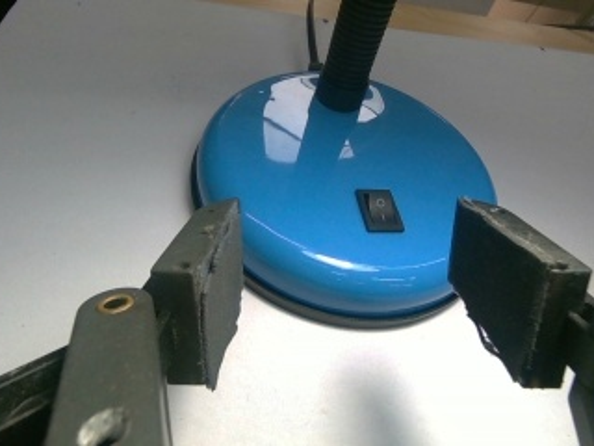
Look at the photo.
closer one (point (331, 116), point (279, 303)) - point (279, 303)
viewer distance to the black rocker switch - 157 millimeters
